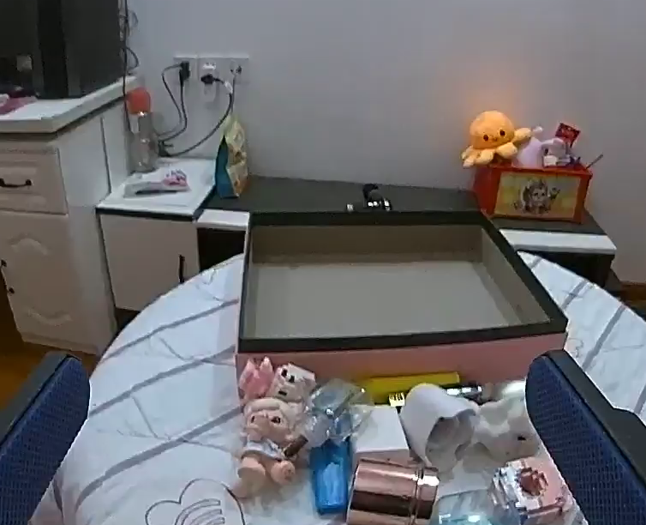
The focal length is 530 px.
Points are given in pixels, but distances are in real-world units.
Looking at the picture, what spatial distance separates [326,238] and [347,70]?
106.1 cm

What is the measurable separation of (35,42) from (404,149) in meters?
1.155

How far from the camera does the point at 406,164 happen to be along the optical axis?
164.6 centimetres

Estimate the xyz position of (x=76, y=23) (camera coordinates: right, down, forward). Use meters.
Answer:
(-0.673, -0.636, 1.220)

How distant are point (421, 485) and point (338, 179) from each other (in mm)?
1446

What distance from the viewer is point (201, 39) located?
1.502 metres

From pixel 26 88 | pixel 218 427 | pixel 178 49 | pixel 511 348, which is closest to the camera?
pixel 218 427

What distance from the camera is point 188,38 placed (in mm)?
1504

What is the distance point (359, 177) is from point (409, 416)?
1.360 m

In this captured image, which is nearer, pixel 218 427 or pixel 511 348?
pixel 218 427

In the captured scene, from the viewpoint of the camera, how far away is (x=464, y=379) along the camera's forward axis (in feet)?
1.419

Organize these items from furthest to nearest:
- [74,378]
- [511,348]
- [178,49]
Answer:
[178,49], [511,348], [74,378]

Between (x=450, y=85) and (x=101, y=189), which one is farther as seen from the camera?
(x=450, y=85)

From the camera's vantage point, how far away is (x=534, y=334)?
1.378 ft

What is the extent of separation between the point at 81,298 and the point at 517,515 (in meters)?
1.331

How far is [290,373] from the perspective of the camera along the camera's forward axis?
0.388 m

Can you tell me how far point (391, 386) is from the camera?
0.410 m

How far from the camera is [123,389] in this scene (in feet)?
1.334

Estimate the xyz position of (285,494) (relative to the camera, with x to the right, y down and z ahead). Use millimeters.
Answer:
(-24, 158, 335)

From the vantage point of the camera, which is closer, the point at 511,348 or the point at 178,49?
the point at 511,348

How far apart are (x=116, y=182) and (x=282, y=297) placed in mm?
1141

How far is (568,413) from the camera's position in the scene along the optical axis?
0.308ft

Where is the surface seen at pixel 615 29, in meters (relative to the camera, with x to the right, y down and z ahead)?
(0.937, -0.702, 1.365)
